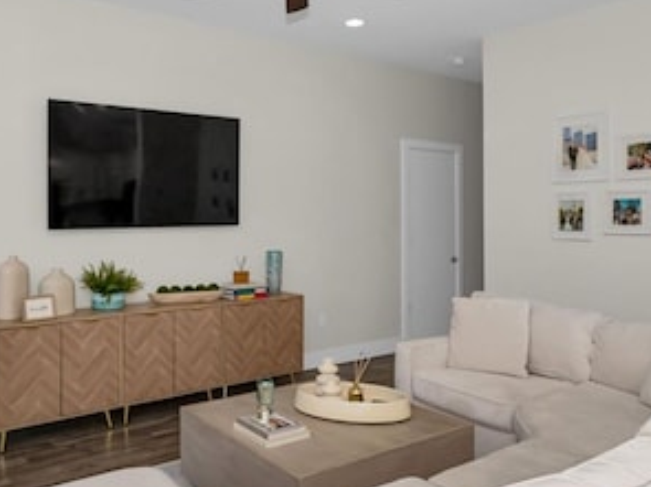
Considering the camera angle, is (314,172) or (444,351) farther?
(314,172)

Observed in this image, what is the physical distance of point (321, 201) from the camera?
18.2 feet

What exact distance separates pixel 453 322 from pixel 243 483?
186 centimetres

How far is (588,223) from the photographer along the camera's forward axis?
465 centimetres

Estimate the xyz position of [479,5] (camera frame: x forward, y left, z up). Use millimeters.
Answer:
(4414, -1046, 1649)

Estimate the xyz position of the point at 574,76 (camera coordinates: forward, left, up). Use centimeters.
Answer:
(471, -179, 122)

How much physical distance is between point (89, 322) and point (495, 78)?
12.0ft

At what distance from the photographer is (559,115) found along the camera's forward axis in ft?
15.7

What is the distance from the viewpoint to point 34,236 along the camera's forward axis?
3.89 meters

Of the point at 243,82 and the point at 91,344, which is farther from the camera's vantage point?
the point at 243,82

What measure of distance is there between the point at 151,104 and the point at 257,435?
114 inches

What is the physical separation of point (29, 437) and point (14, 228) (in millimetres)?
1316

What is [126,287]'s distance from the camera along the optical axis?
4.02 meters

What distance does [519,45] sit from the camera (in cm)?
500

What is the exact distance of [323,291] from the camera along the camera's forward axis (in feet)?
18.3

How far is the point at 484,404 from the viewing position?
3125 millimetres

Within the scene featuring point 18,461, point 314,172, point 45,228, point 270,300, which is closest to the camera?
point 18,461

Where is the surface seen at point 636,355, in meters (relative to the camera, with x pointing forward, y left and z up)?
(3.19, -1.51, -0.56)

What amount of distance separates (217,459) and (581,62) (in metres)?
3.87

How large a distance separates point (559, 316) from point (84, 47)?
345cm

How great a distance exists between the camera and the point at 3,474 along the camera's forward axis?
10.1ft

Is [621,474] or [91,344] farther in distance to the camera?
[91,344]

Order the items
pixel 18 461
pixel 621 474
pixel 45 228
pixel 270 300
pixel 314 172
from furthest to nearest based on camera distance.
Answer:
pixel 314 172 > pixel 270 300 > pixel 45 228 > pixel 18 461 > pixel 621 474
